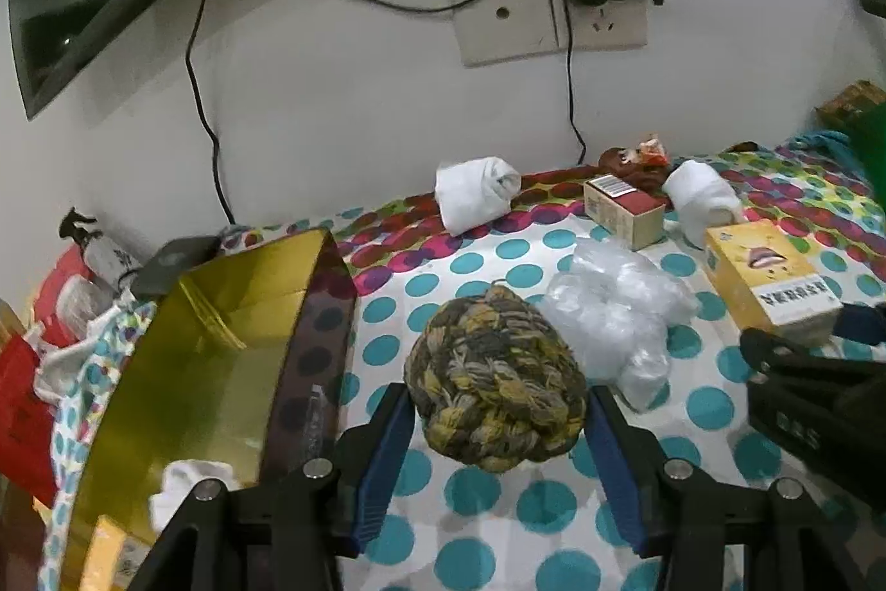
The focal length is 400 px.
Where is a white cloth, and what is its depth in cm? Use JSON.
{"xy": [477, 191], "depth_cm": 28.1}
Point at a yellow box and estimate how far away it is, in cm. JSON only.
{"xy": [769, 286], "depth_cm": 16.7}
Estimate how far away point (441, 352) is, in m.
0.103
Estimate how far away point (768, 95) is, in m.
0.318
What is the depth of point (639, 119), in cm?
34.4
